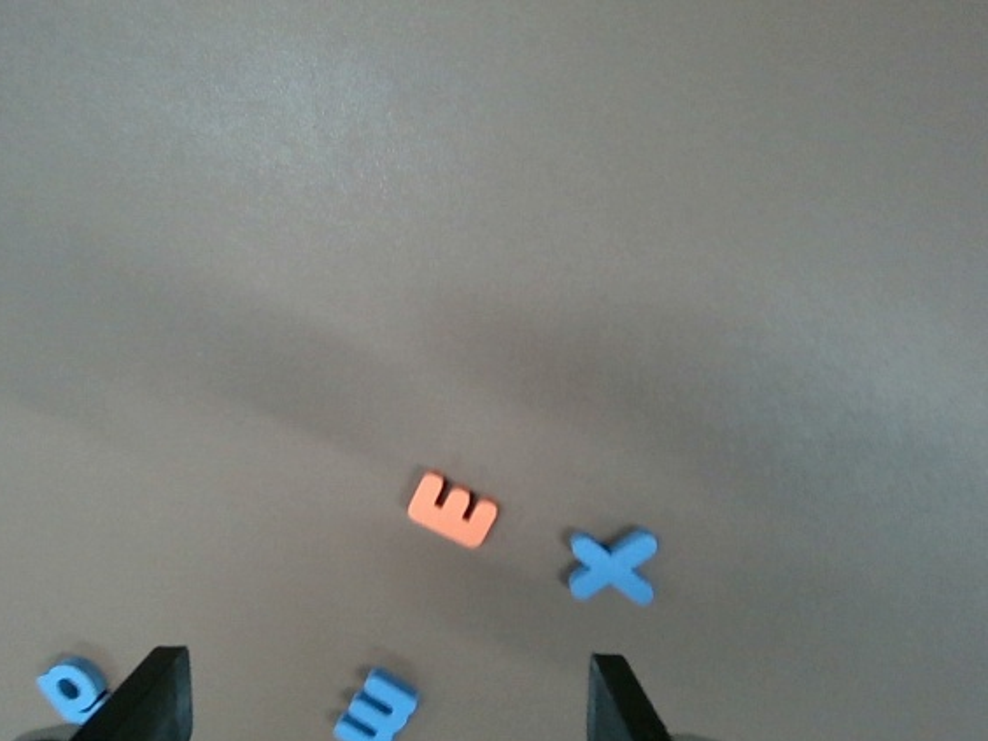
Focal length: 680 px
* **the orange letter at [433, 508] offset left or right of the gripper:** right: 0.010 m
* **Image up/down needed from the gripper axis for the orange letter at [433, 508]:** up
